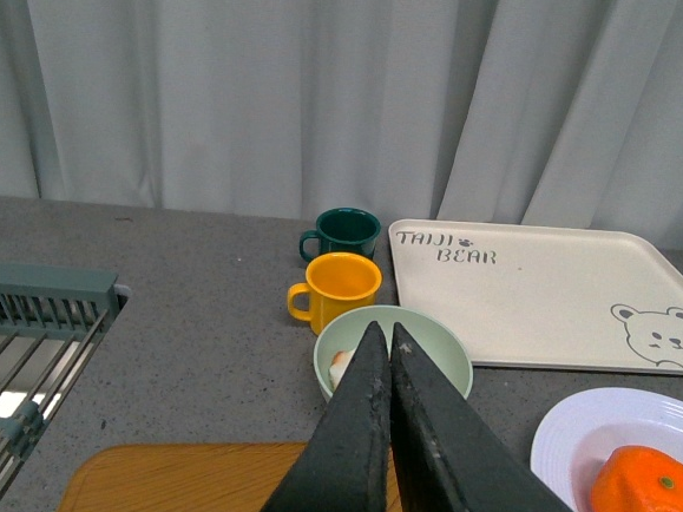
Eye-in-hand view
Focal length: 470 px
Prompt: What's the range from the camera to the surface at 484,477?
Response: 6.1 cm.

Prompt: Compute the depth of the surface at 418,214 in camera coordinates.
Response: 68.4 cm.

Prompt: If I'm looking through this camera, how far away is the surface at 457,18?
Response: 53.3 cm.

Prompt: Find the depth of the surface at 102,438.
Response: 38.3 cm.

